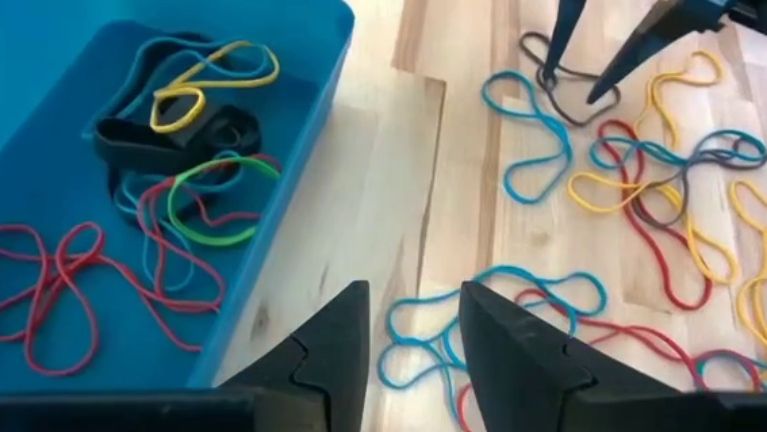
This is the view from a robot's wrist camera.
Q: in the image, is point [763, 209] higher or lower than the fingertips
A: Higher.
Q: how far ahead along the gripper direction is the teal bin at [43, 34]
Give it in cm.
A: 18.8 centimeters.
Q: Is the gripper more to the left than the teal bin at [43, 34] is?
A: No.
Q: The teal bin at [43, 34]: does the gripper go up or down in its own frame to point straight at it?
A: Up.
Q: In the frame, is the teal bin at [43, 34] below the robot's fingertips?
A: No.
